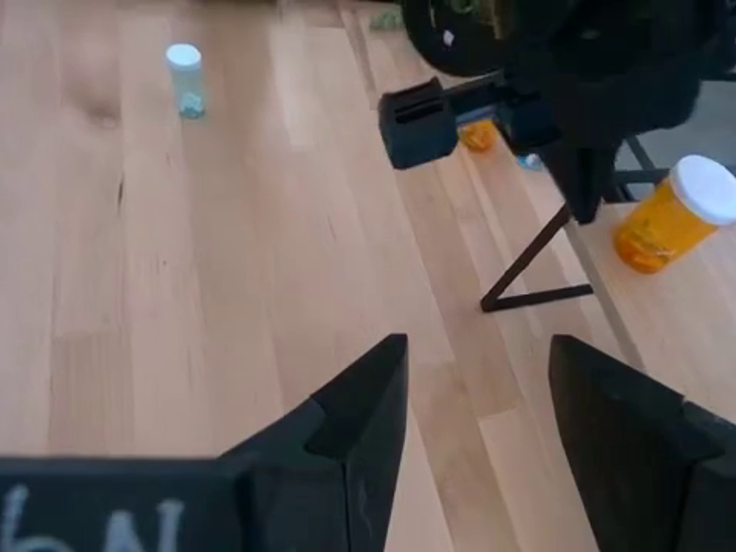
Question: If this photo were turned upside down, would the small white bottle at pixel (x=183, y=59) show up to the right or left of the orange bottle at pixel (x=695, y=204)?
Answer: Right

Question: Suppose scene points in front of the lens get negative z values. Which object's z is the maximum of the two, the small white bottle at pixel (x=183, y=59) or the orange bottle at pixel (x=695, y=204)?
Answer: The orange bottle

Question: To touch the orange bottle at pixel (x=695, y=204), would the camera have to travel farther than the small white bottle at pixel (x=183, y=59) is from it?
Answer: No

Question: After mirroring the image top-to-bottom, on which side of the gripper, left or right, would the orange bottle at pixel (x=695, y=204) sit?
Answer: Right

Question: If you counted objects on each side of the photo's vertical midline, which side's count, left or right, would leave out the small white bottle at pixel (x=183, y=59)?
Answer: Right

